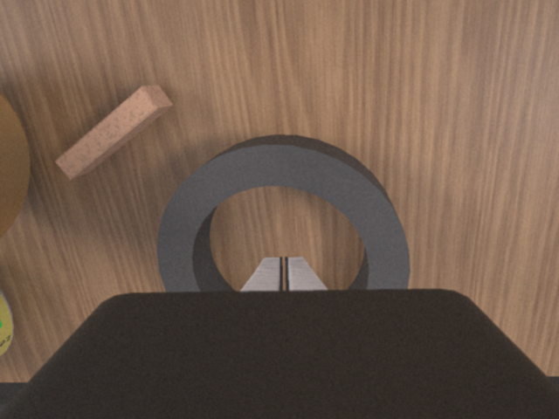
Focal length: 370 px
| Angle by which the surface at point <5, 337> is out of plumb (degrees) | 1 |
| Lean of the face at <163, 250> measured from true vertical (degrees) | 90 |
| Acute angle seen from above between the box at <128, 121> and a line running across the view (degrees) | 35 |
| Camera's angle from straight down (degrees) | 22 |
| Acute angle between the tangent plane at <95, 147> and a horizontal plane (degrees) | 0 |
